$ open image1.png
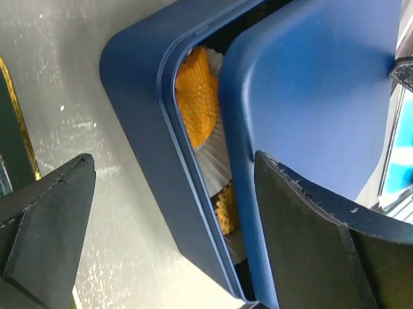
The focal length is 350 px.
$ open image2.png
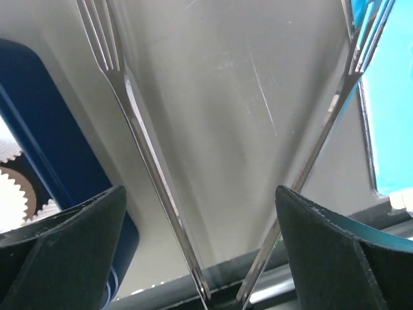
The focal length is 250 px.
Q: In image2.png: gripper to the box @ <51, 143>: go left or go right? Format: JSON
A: {"result": "left"}
